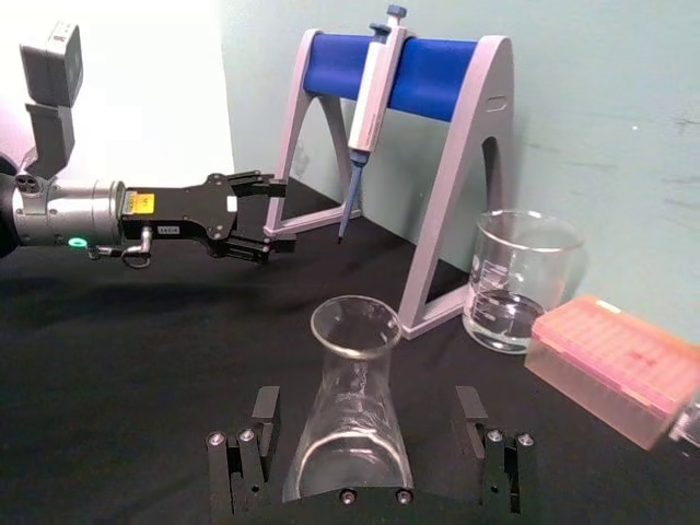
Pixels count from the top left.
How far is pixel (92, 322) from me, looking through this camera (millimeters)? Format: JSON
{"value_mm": 439}
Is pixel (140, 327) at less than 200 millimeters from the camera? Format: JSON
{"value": false}
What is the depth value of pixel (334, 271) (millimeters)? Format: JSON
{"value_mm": 546}
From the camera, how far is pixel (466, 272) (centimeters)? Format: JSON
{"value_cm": 55.3}
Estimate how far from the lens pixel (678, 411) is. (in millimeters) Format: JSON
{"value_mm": 312}
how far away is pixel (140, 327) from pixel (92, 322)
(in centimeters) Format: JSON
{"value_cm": 5.3}
